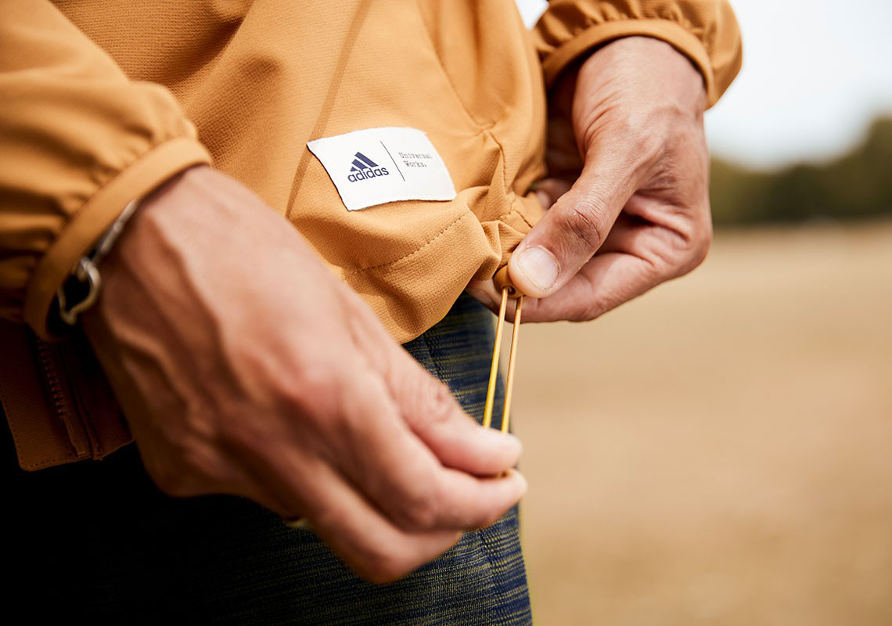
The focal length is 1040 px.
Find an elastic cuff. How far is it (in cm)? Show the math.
Location: (102, 219)
Endpoints: (24, 315), (183, 138)
Size in the image = √((183 - 24)² + (315 - 138)²) = 238 px
Actual size ≈ 7.8 cm
Distance = focal length × actual size / size in the image = 1040 × 7.8 / 238 = 34.1 cm
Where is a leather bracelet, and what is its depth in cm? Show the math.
Location: (89, 271)
Endpoints: (62, 320), (132, 199)
Size in the image = √((132 - 62)² + (320 - 199)²) = 140 px
Actual size ≈ 4.6 cm
Distance = focal length × actual size / size in the image = 1040 × 4.6 / 140 = 34.2 cm
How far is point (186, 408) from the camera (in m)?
0.339
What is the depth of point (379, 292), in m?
0.454
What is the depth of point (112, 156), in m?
0.340
